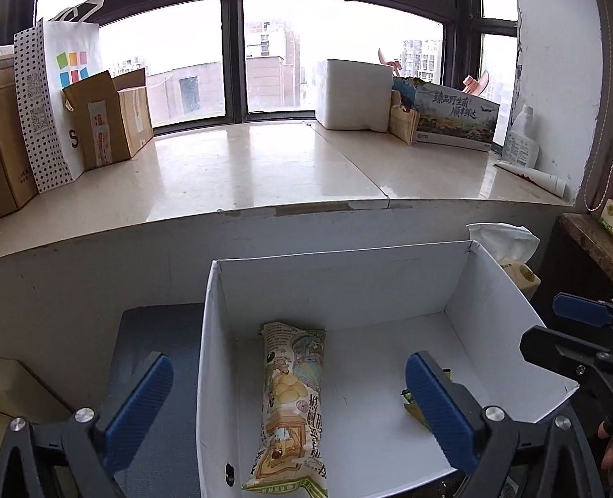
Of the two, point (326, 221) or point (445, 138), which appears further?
point (445, 138)

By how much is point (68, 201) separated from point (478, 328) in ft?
2.10

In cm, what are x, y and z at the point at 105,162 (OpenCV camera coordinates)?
(-43.7, -20.3, 48.7)

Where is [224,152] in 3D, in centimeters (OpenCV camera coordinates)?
(-14.9, -18.0, 48.7)

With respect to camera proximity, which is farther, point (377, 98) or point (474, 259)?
point (377, 98)

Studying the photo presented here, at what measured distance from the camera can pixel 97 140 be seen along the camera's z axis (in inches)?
17.97

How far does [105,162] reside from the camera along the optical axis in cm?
48.7

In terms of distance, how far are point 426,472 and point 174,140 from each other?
2.499 feet

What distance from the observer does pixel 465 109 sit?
57.9cm

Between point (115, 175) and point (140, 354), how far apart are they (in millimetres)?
344

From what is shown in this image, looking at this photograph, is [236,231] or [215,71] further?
[215,71]

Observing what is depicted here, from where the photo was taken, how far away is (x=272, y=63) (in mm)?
686

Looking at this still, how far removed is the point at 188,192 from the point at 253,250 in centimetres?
12.0

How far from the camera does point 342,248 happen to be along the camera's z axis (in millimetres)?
362

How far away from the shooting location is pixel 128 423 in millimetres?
60

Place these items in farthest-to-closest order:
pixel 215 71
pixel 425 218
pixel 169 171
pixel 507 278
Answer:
pixel 215 71
pixel 169 171
pixel 425 218
pixel 507 278

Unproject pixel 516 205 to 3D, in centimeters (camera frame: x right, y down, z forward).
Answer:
(37.0, -8.4, 39.3)

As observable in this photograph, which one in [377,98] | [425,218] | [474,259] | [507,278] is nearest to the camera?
[507,278]

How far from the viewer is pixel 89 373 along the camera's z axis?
1.326 feet

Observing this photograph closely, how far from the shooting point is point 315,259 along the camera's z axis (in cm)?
26.0

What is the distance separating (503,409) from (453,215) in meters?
0.27

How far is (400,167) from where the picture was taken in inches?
17.58
